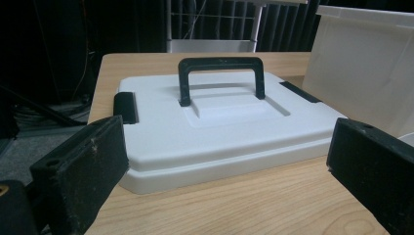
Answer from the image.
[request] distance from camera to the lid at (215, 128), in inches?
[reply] 8 inches.
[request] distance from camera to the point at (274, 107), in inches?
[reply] 10 inches.
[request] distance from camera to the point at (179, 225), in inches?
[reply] 5 inches.
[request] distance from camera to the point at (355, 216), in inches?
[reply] 6 inches.
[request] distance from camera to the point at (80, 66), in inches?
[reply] 57 inches.
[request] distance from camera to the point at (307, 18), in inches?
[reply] 69 inches.
